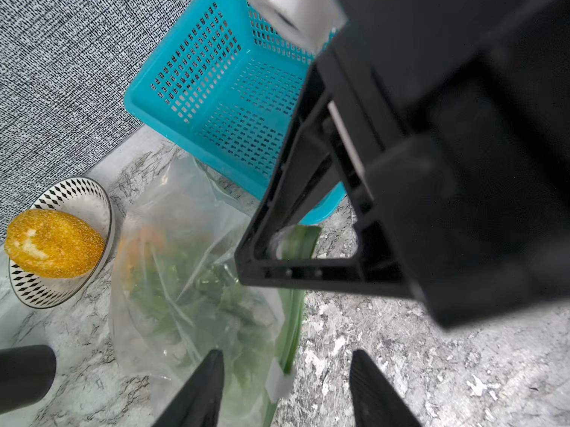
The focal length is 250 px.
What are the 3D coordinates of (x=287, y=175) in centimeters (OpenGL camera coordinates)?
(0.1, 1.3, -9.1)

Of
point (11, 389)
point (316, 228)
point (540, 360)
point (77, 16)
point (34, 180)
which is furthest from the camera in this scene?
point (34, 180)

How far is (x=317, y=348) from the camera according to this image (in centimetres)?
30.0

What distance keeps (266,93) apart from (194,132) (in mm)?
135

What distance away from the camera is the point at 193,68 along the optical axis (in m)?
0.403

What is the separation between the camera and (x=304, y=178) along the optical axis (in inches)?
3.83

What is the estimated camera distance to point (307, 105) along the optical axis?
85 millimetres

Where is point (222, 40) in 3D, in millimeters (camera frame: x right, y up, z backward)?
(-103, 269, -420)

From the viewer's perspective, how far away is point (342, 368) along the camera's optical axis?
0.289 m

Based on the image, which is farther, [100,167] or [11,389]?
[100,167]

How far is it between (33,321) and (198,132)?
0.394m

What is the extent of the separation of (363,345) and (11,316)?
56.2 cm

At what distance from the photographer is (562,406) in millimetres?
242

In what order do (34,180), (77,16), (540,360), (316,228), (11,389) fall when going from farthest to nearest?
(34,180) → (77,16) → (11,389) → (540,360) → (316,228)

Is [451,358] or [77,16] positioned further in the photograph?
[77,16]

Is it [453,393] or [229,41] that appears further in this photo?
[229,41]

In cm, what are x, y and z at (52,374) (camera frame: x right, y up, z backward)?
(-34.5, -22.2, -36.1)

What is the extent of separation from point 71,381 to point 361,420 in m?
0.465

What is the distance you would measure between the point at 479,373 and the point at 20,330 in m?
0.646

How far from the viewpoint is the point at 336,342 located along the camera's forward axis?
29.8 centimetres

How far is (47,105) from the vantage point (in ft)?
1.368

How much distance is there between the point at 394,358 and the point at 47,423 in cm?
48.1

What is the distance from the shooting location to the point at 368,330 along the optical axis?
0.967 ft
